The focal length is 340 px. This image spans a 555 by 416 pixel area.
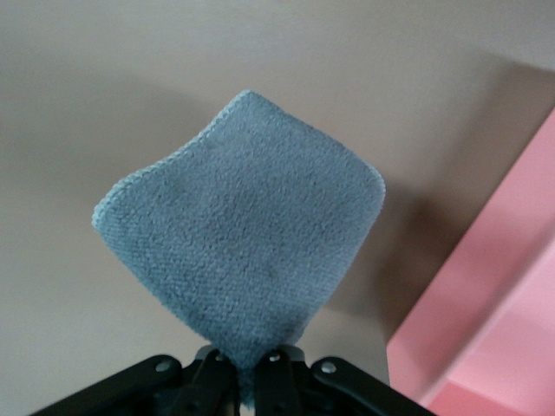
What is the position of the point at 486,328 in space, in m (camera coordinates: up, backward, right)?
(-0.083, -0.233, 0.145)

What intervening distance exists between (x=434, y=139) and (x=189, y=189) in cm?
24.1

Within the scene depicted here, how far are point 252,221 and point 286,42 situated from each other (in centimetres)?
21.1

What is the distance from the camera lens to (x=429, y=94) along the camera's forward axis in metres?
0.277

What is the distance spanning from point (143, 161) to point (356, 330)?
0.278 meters

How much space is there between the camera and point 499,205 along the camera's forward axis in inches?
10.84

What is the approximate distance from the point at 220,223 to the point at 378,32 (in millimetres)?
231

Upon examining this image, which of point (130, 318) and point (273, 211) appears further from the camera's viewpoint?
point (130, 318)

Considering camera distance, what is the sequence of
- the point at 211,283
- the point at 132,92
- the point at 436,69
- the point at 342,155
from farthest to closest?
the point at 132,92 > the point at 436,69 > the point at 342,155 > the point at 211,283

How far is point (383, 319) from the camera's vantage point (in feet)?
1.140

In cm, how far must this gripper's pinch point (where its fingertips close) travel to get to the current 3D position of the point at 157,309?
25.3

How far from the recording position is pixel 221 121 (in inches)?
5.47

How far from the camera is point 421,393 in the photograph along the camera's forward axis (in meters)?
0.260

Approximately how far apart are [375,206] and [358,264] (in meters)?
0.208

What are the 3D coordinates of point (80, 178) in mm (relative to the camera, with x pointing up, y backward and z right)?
(31, -337, -202)

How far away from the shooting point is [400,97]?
281mm

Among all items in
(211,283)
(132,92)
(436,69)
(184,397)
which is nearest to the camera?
(184,397)

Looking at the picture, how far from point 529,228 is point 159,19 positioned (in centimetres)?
33.2

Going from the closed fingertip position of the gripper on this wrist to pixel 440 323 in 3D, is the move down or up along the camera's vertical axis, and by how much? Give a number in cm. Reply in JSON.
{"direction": "down", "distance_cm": 3.6}

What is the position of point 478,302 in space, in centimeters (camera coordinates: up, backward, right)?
(-6.9, -24.6, 14.7)

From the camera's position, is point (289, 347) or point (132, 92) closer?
point (289, 347)

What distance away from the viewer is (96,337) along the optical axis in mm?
399

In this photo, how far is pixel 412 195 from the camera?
0.305 m

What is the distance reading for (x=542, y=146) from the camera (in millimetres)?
260

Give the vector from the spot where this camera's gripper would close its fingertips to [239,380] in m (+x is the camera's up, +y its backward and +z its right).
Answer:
(0.003, 0.052, -0.003)

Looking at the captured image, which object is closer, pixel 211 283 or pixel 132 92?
pixel 211 283

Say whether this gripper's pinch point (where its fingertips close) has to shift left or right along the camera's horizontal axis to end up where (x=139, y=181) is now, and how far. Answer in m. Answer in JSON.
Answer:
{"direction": "left", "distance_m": 0.039}
